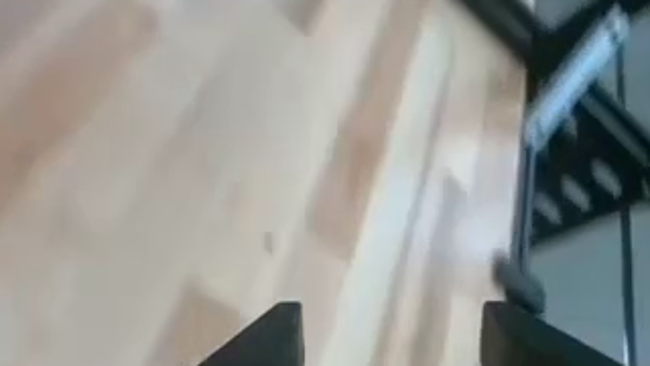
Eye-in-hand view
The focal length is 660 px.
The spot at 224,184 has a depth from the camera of 38.3 cm.
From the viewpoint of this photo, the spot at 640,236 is 274.9 cm away.
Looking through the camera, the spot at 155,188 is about 35.3 cm away.
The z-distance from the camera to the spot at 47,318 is 28.8 cm.
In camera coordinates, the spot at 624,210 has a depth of 79.2 cm.
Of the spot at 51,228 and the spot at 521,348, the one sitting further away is the spot at 51,228.
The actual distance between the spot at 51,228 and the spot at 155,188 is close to 6.1 cm.
